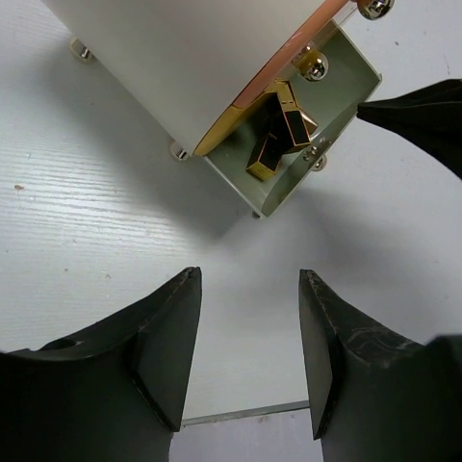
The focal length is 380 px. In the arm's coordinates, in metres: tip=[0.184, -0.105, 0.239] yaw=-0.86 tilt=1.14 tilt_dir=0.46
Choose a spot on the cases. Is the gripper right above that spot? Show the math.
Cases: at (289, 120)
Spot straight below the gripper: (140, 294)
Offset right in the picture ≈ 0.112 m
Offset up in the picture ≈ 0.164 m
Picture right, in the arm's axes = (cos(yaw), sin(yaw)) = (cos(-0.86), sin(-0.86)) = (0.652, -0.758)
Picture up, in the arm's axes = (-sin(yaw), cos(yaw)) = (0.758, 0.652)
Move = offset right × picture right + offset up × picture up = 0.112 × (0.652, -0.758) + 0.164 × (0.758, 0.652) = (0.197, 0.022) m
New position = tip + move = (0.184, -0.105) + (0.197, 0.022) = (0.381, -0.083) m
Length of the move = √(0.197² + 0.022²) = 0.198 m
Lined up (within 0.02 m)? 0.198 ≥ 0.02, so no
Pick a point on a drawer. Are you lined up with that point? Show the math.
Drawer: at (346, 87)
Spot straight below the gripper: (140, 294)
Offset right in the picture ≈ 0.176 m
Offset up in the picture ≈ 0.212 m
Picture right, in the arm's axes = (cos(yaw), sin(yaw)) = (cos(-0.86), sin(-0.86)) = (0.652, -0.758)
Picture up, in the arm's axes = (-sin(yaw), cos(yaw)) = (0.758, 0.652)
Move = offset right × picture right + offset up × picture up = 0.176 × (0.652, -0.758) + 0.212 × (0.758, 0.652) = (0.275, 0.005) m
New position = tip + move = (0.184, -0.105) + (0.275, 0.005) = (0.459, -0.100) m
Length of the move = √(0.275² + 0.005²) = 0.275 m
Lined up (within 0.02 m)? 0.275 ≥ 0.02, so no
